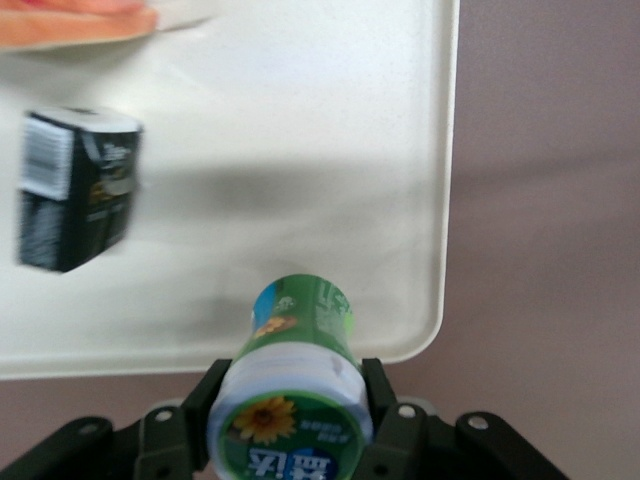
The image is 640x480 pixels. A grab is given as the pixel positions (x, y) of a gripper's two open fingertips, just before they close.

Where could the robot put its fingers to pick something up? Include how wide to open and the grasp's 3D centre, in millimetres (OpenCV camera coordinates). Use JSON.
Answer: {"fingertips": [[12, 164], [161, 201]], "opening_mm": 77, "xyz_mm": [-123, -30, 199]}

